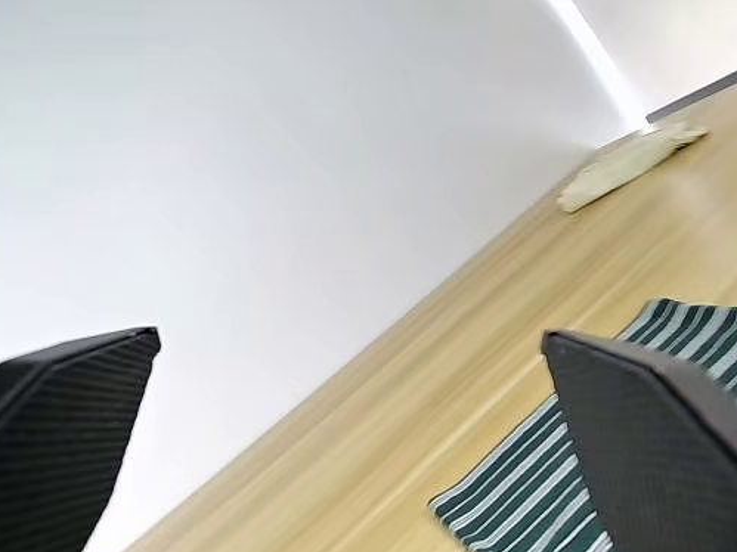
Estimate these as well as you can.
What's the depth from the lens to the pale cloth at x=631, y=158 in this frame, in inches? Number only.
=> 30.5
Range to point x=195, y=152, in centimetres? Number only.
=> 72.1
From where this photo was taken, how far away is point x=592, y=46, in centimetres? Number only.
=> 99.6
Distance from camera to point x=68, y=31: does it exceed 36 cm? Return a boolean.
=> true
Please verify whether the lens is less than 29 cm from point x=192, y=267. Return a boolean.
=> false
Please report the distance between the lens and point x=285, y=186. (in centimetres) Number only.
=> 76.9
